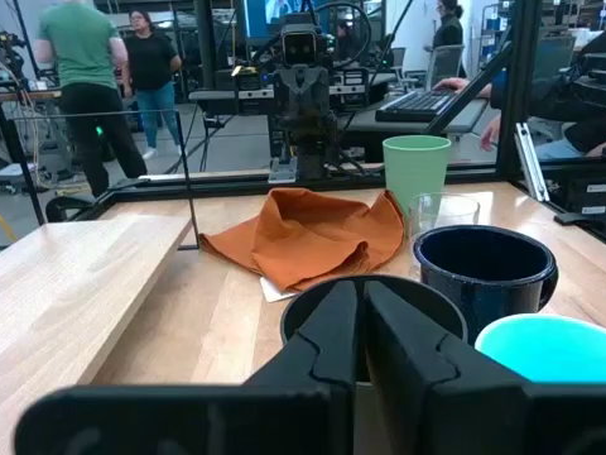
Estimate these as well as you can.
Gripper shoves the green cup located at column 415, row 153 sideways, camera view: which way does it go, left or right?
Answer: right
If this photo were printed as a transparency, would the dark cup located at column 491, row 269 appear on the left or right when viewed face-down?
Answer: left
If a level laser beam moves downward across the image from its top, which of the dark cup located at column 491, row 269 or the green cup located at column 415, row 153 does it cross first?
Answer: the green cup
Judged from the camera's view, is the sentence 'the dark cup located at column 491, row 269 is not on the gripper's left' false or true?
Answer: true
After rotating the image 180 degrees, would the green cup located at column 415, row 153 be shown lower than the dark cup located at column 491, row 269?
Answer: yes
